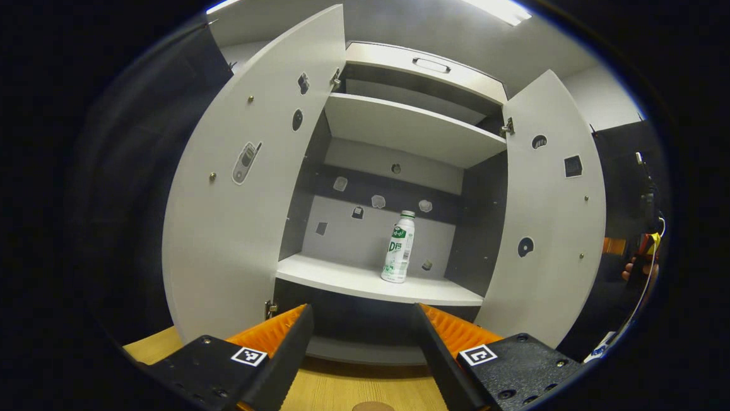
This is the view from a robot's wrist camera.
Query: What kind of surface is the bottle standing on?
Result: It is standing on a white shelf inside a cabinet.
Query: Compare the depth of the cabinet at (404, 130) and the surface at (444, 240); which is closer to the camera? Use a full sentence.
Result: When the cabinet at (404, 130) and the surface at (444, 240) are compared by distance to the camera, the closer is the cabinet at (404, 130).
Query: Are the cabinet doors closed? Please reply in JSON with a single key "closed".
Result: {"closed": false}
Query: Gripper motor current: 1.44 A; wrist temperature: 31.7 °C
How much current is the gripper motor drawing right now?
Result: 1.44 A
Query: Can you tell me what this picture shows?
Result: A wide-angle view over two black and orange gripper fingers shows an open white and grey cabinet with stickers on it and a white and green bottle on a shelf.
